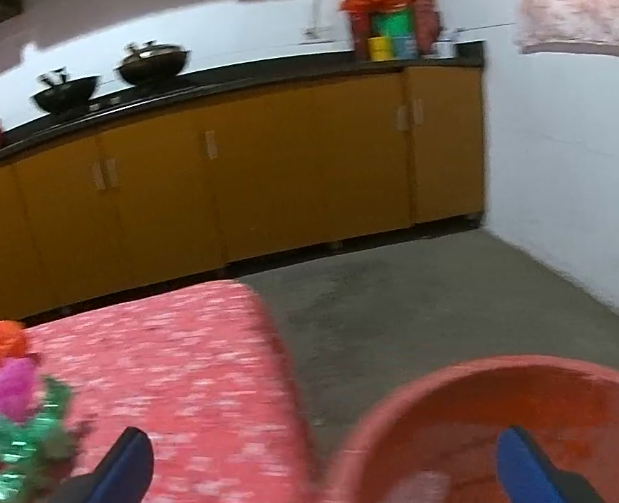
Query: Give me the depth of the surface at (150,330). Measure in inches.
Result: 16.6 inches
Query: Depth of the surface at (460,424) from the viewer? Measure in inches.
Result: 12.1 inches
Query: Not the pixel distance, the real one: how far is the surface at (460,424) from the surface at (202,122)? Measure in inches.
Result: 56.3 inches
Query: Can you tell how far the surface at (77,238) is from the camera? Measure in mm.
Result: 1513 millimeters
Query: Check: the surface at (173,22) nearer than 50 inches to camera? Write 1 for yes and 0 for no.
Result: 0
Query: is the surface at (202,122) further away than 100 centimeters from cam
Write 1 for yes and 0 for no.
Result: 1
